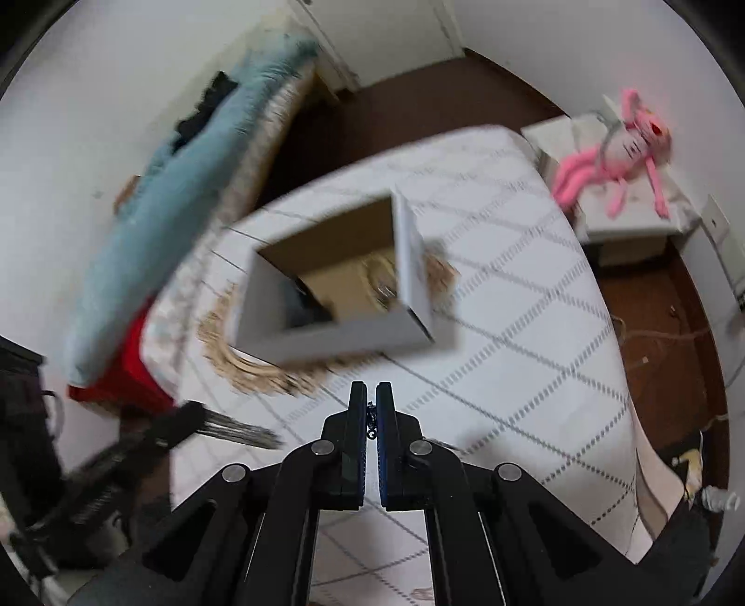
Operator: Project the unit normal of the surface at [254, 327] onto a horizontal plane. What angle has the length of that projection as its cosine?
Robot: 0 deg
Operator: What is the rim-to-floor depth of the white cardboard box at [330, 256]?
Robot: 0.07 metres
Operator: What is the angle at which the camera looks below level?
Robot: 53 deg
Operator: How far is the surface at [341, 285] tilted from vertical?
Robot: 89 deg
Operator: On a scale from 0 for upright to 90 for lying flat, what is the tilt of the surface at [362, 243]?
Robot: 4 deg
